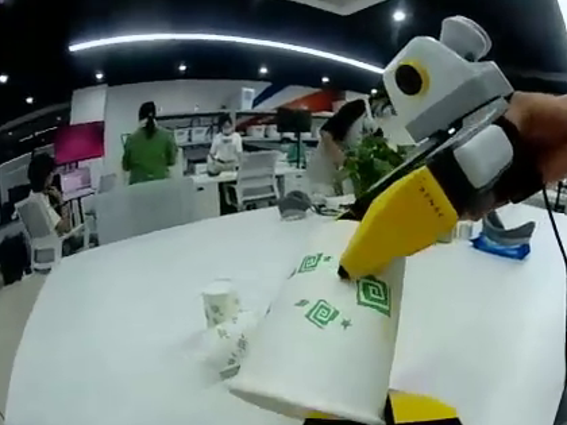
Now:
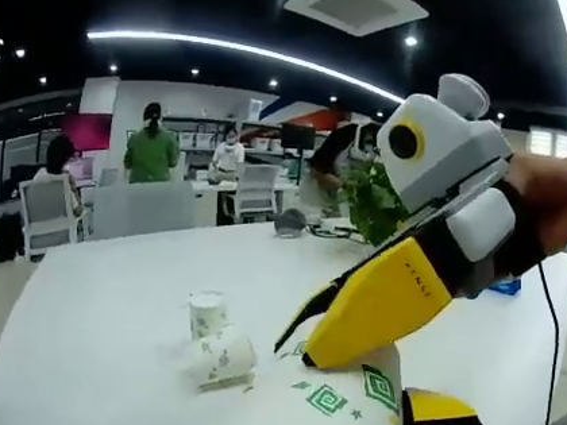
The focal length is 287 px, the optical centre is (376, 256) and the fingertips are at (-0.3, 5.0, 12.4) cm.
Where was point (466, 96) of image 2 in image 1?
[467, 38]
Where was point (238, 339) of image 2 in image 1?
[253, 323]
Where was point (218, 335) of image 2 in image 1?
[233, 320]
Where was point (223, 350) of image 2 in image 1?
[240, 334]
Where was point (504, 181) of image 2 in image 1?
[503, 118]
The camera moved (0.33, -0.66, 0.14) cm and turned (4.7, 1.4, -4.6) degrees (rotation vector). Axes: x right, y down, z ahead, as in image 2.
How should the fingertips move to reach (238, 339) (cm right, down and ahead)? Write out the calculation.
Match in image 1: (253, 323)
Lens distortion: too large to triangulate
Depth ≈ 30.8 cm
Right of the camera ≈ -16.8 cm
Down from the camera ≈ 10.0 cm
Offset = (right, down, depth) − fingertips = (-16.8, 10.0, 30.8) − (-0.3, 5.0, 12.4) = (-16.5, 5.0, 18.4) cm
Between the fingers? no
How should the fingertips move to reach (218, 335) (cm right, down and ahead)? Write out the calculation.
Match in image 1: (233, 320)
Lens distortion: too large to triangulate
Depth ≈ 30.3 cm
Right of the camera ≈ -19.5 cm
Down from the camera ≈ 9.7 cm
Offset = (right, down, depth) − fingertips = (-19.5, 9.7, 30.3) − (-0.3, 5.0, 12.4) = (-19.2, 4.7, 17.9) cm
Between the fingers? no
